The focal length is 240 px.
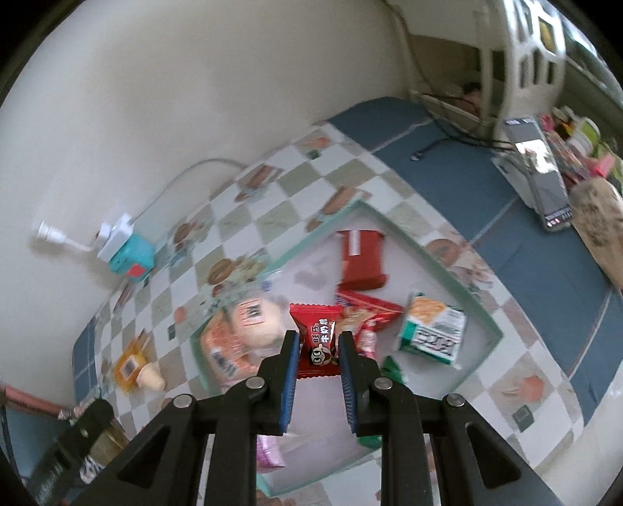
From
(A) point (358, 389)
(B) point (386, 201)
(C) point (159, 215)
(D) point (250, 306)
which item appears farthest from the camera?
(C) point (159, 215)

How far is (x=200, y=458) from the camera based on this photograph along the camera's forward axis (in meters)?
0.051

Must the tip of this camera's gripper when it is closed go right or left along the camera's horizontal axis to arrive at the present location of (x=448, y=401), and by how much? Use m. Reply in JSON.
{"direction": "right", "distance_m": 0.041}

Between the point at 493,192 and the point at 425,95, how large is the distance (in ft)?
1.013

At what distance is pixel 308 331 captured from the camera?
4.76 inches

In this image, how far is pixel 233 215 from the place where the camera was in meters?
0.401

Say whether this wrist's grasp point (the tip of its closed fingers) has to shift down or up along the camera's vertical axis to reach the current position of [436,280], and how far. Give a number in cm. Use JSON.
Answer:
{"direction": "up", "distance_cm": 3.0}

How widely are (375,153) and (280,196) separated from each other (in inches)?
6.93

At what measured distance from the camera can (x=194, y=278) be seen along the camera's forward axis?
0.369 m

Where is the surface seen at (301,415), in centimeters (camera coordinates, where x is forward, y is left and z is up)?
(22.8, 1.6, -15.2)

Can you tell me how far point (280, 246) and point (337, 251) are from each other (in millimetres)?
84

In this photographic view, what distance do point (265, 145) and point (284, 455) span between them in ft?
1.730

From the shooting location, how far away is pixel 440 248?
25.5 centimetres

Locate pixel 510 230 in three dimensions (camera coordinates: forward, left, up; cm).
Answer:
(22.9, -25.1, 5.7)

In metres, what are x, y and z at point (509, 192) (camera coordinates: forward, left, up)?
(0.247, -0.280, 0.118)

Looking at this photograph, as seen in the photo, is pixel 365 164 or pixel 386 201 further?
pixel 365 164

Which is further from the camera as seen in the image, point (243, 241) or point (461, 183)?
point (243, 241)

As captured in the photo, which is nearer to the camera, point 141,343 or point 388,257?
point 388,257

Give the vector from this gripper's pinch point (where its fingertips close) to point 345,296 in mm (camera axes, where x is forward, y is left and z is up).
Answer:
(127, -31, 13)

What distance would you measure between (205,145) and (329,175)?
0.252 metres

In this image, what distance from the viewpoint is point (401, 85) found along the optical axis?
424mm

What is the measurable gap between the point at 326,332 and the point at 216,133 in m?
0.434

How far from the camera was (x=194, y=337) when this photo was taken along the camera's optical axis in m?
0.285

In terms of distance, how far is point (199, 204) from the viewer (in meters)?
0.451

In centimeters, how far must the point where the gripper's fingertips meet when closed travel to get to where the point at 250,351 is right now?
13.5

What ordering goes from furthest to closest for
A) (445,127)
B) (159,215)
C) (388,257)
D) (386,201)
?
1. (159,215)
2. (445,127)
3. (386,201)
4. (388,257)

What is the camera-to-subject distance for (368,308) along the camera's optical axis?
23.2cm
